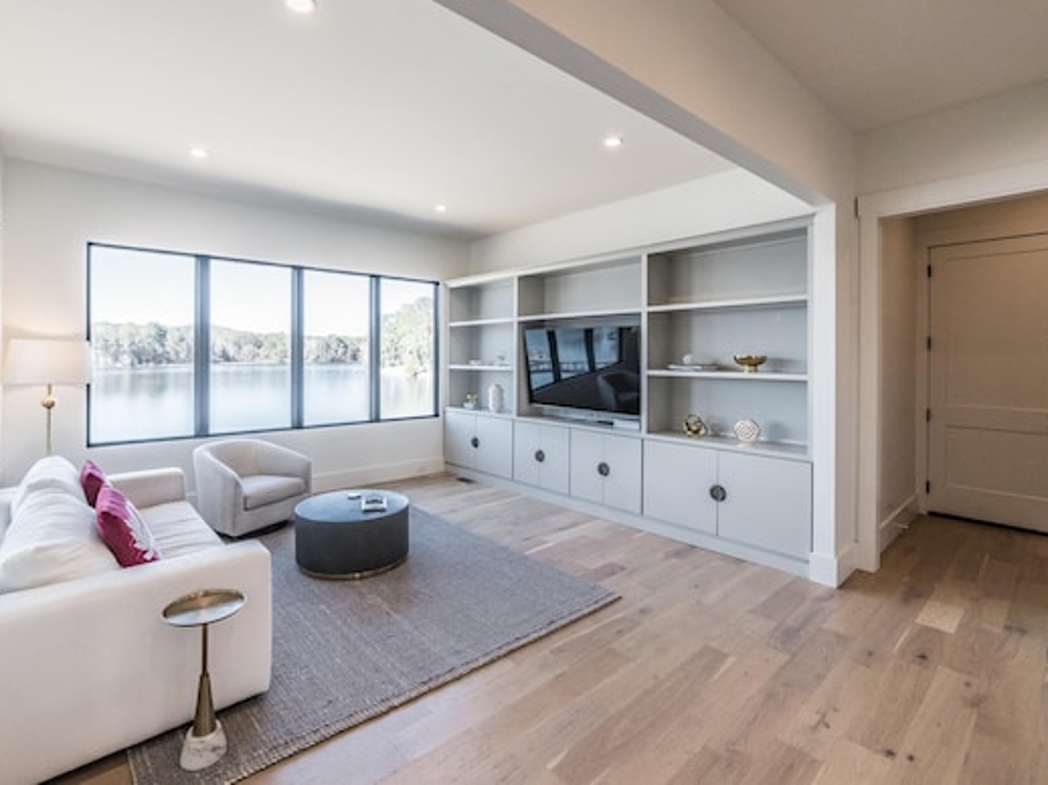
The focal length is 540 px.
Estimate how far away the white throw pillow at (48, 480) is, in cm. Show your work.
Endpoints: (10, 510), (85, 496)
Physical size ≈ 37.2 cm
Size in pixels = √((85 - 10)² + (510 - 496)²) = 76 px
Distance = focal length × physical size / size in pixels = 540 × 37.2 / 76 = 264.3 cm
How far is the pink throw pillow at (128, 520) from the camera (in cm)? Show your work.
Endpoints: (103, 484), (156, 561)
Physical size ≈ 35.9 cm
Size in pixels = √((156 - 103)² + (561 - 484)²) = 93 px
Distance = focal length × physical size / size in pixels = 540 × 35.9 / 93 = 208.5 cm
